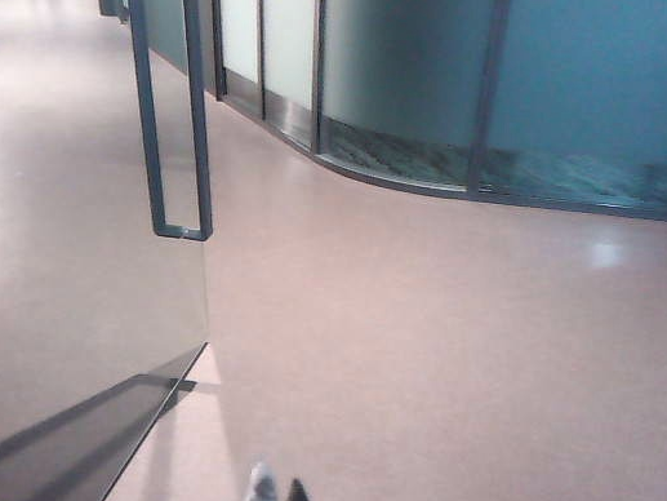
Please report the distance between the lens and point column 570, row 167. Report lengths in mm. Around 2570 mm.
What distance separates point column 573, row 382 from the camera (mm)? Roughly 1511 mm.
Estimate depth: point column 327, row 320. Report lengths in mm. The depth is 1745 mm.
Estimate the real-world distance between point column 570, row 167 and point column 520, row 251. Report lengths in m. Just about 0.602 m.
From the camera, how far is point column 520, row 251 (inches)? Point column 520, row 251 sits about 87.3 in away.
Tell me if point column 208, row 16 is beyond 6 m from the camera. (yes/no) no
